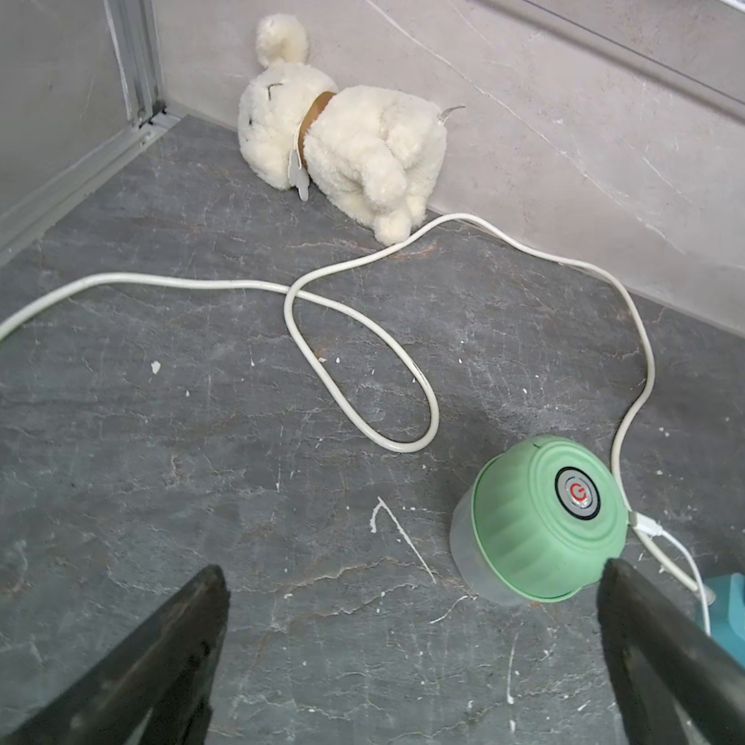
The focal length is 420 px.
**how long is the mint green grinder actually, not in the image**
The true length of the mint green grinder, not its pixel size, is 122 millimetres.

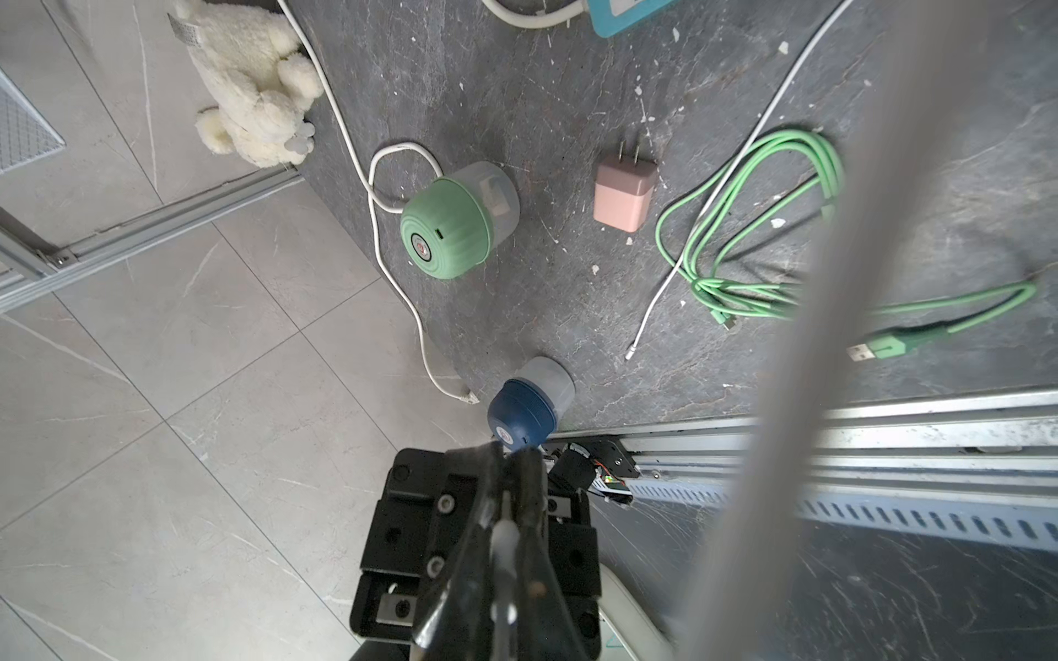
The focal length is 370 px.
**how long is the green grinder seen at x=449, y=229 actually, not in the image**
The true length of the green grinder seen at x=449, y=229, not its pixel size, is 128 millimetres.

